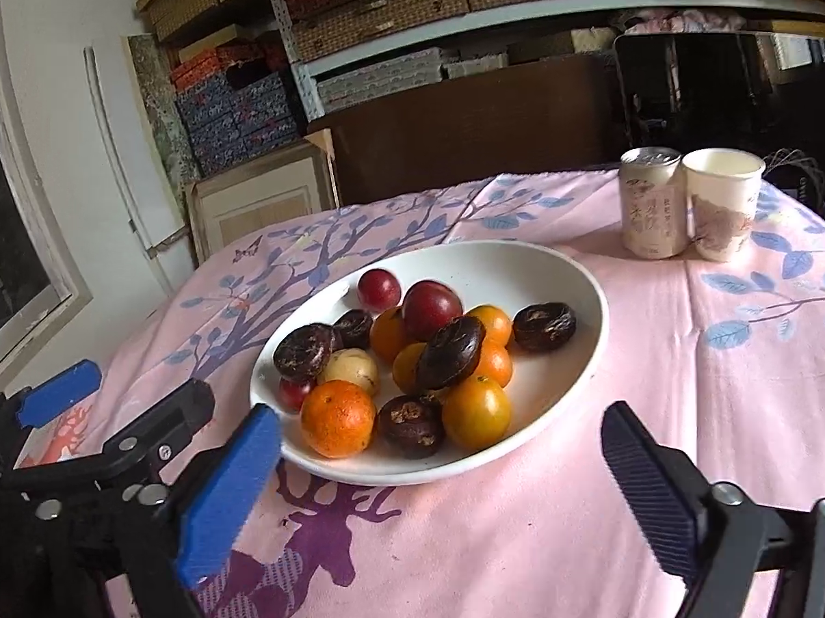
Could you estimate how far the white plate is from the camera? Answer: Depth: 35.4 cm.
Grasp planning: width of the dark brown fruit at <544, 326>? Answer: Looks like 4.2 cm.
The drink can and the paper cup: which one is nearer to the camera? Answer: The paper cup is nearer the lens.
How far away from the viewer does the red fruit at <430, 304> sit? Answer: Depth: 25.5 cm.
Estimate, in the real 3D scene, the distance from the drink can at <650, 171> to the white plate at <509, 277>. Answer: Around 15.0 cm, point to point.
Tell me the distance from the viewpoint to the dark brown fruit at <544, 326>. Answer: Its depth is about 26.2 cm.
